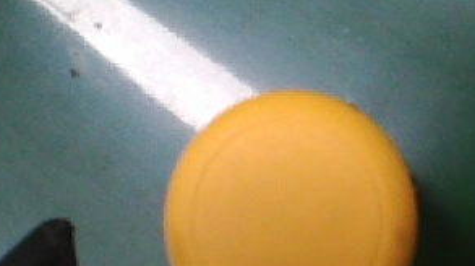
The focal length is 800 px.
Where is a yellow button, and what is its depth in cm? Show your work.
Position in the image: (292, 205)
Edge pixels: (166, 223), (415, 223)
Size in pixels = 415 - 166 = 249 px
Real size: about 4.0 cm
Depth = focal length * real size / size in pixels = 800 * 4.0 / 249 = 12.9 cm
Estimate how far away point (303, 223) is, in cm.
12.4
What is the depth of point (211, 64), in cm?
19.9
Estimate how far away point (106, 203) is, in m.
0.195
